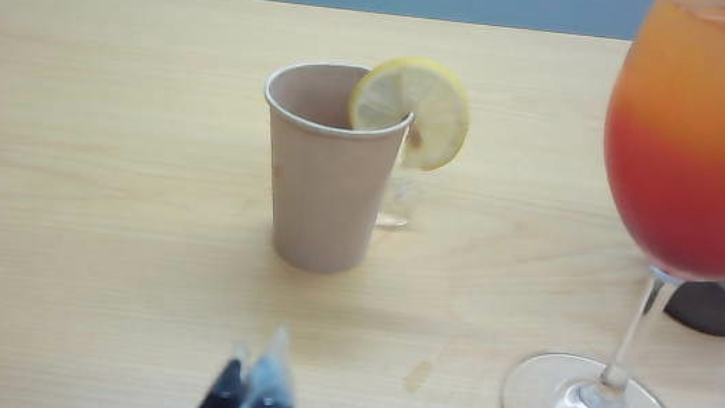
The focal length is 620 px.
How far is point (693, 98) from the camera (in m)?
0.166
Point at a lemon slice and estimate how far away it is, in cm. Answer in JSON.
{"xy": [404, 86], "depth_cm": 29.5}
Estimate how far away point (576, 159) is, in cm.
45.9
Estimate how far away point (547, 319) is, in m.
0.316
